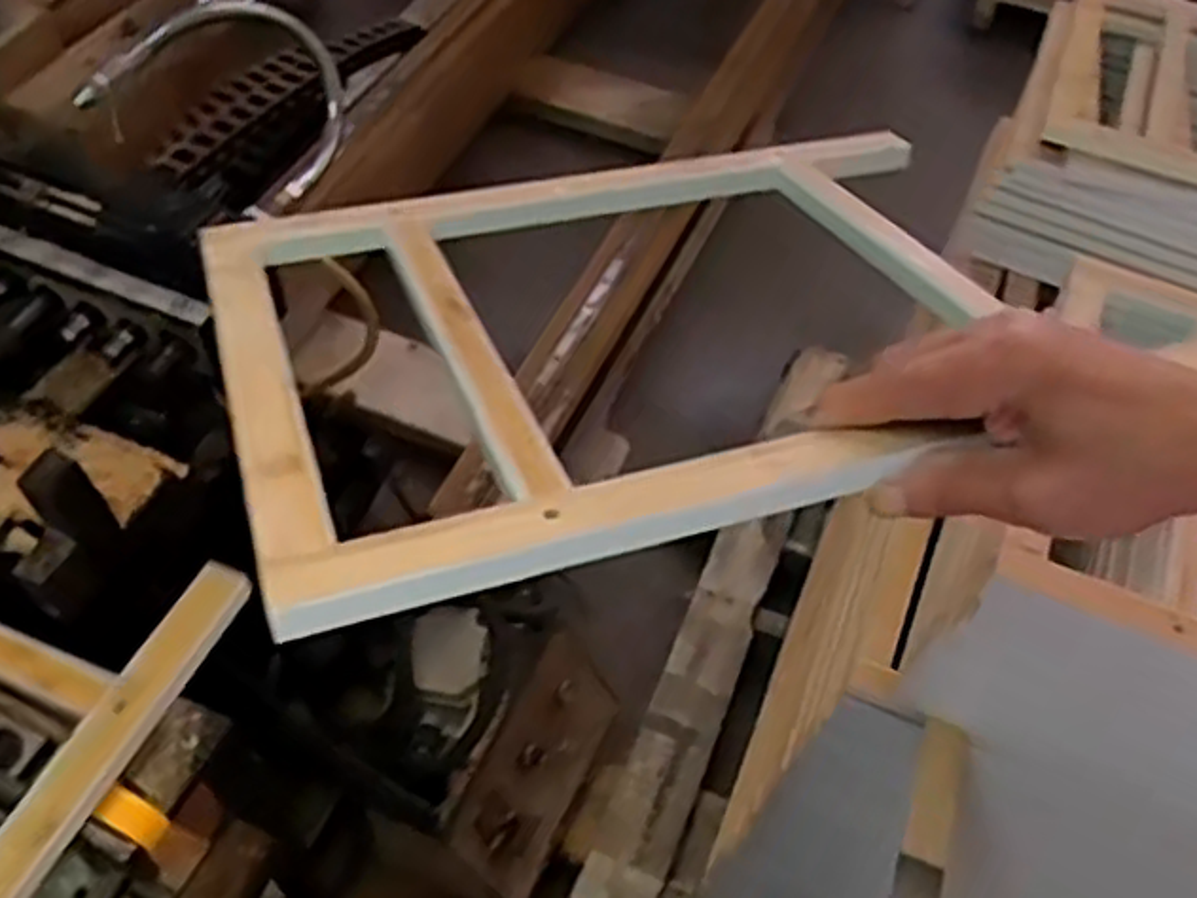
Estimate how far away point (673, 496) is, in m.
0.46
